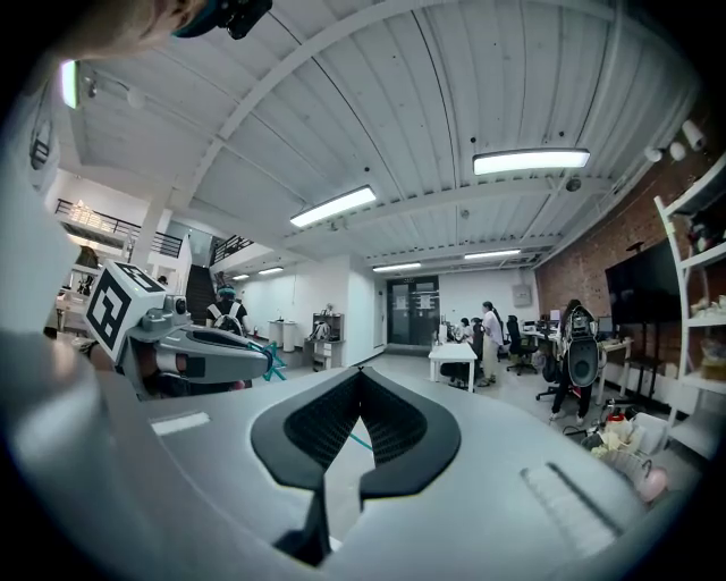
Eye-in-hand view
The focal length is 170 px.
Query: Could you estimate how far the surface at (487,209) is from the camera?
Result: ~7.6 feet
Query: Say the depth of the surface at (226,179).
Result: ~5.7 feet
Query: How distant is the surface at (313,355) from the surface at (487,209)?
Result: ~15.5 feet
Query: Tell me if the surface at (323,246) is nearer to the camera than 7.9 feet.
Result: nope
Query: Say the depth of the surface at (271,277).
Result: ~18.1 feet
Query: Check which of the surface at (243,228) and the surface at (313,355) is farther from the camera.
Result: the surface at (313,355)
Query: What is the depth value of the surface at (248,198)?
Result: ~7.1 feet
